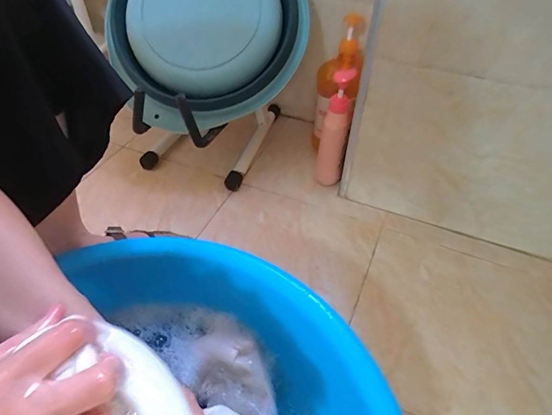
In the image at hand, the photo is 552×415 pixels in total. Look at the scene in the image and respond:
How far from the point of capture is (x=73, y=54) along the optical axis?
32.4 cm

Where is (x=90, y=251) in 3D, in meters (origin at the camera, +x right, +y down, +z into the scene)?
(-0.227, 0.054, 0.462)

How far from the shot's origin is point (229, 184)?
0.762 m

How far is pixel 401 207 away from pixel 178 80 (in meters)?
0.466

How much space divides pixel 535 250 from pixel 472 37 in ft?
1.279

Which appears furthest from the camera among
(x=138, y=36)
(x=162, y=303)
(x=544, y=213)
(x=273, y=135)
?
(x=273, y=135)

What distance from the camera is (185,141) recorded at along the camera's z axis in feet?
2.829

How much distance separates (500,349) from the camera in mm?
535

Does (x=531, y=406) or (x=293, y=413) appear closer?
(x=293, y=413)

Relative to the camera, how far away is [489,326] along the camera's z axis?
0.558m

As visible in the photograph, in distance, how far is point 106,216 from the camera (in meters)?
0.705

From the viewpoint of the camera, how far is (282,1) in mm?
666

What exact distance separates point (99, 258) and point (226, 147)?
455 mm

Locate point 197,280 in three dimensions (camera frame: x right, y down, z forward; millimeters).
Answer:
(-94, 87, 449)

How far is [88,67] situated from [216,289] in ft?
0.872

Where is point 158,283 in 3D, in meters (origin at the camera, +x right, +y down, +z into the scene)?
(-0.146, 0.094, 0.469)

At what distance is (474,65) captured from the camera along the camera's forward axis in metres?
0.498

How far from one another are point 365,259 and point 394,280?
0.198 feet

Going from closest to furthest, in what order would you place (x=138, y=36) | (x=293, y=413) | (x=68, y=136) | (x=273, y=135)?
(x=68, y=136) → (x=293, y=413) → (x=138, y=36) → (x=273, y=135)

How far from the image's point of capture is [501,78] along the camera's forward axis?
0.491 metres

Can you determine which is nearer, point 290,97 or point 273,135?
point 273,135

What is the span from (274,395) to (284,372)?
1.08 inches

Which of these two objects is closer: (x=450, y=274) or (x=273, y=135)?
(x=450, y=274)
